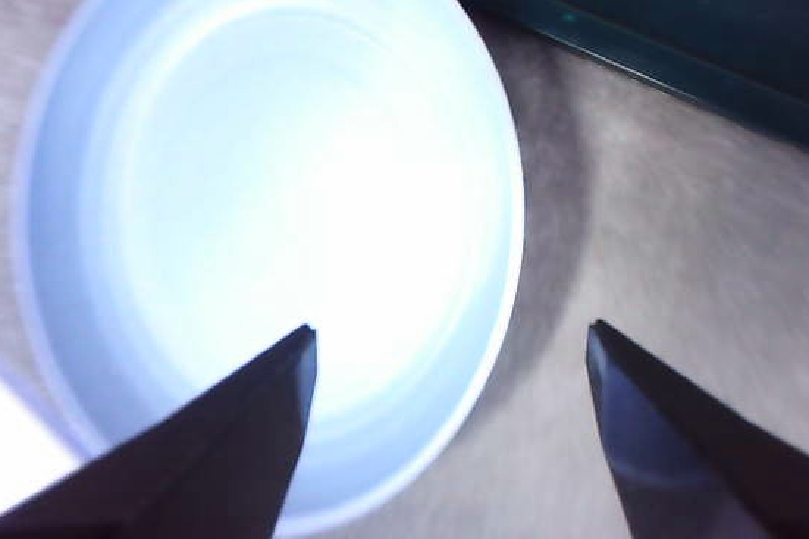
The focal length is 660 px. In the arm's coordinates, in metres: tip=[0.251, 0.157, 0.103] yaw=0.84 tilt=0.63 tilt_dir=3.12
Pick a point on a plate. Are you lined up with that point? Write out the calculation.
Plate: at (100, 99)
Going straight down, the gripper lands at: (568, 307)
Offset right in the picture ~ -0.177 m
Offset up in the picture ~ 0.072 m
Picture right, in the arm's axes = (cos(yaw), sin(yaw)) = (cos(0.84), sin(0.84)) = (0.667, 0.745)
Picture up, in the arm's axes = (-sin(yaw), cos(yaw)) = (-0.745, 0.667)
Move = offset right * picture right + offset up * picture up = -0.177 * (0.667, 0.745) + 0.072 * (-0.745, 0.667) = (-0.172, -0.084) m
Goal = tip + move = (0.251, 0.157) + (-0.172, -0.084) = (0.079, 0.073) m
Distance to move = sqrt((-0.172)**2 + (-0.084)**2) = 0.191 m
Lined up (within 0.02 m)? 0.191 >= 0.02, so no
